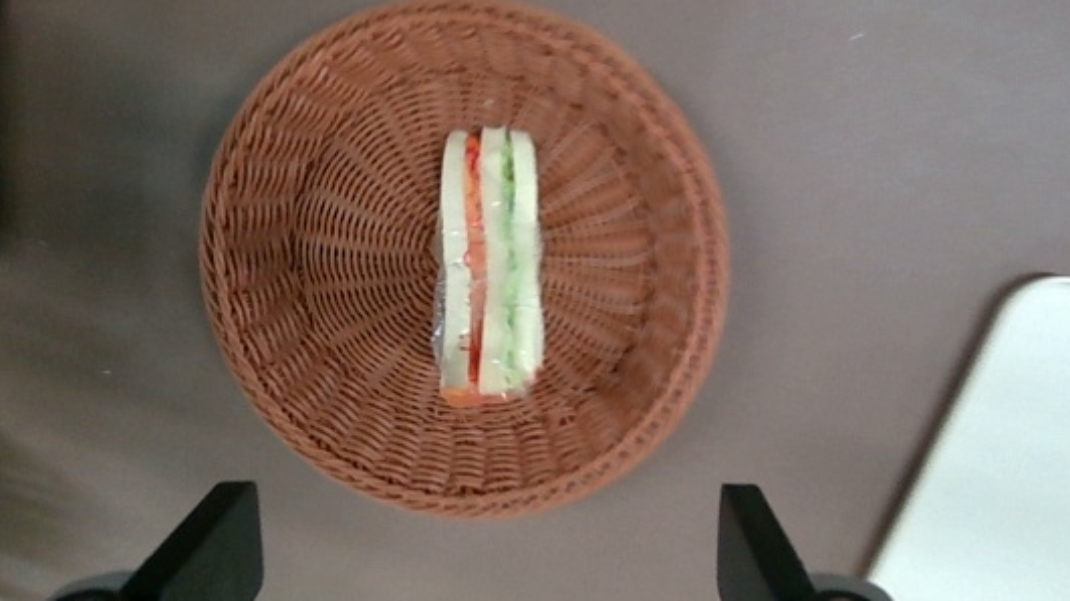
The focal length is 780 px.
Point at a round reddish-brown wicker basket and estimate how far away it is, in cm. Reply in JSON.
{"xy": [319, 253], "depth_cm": 48.2}
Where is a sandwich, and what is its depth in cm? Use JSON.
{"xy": [488, 271], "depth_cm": 38.8}
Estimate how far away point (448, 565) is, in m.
0.524
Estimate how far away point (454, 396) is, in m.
0.374
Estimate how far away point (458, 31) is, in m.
0.417
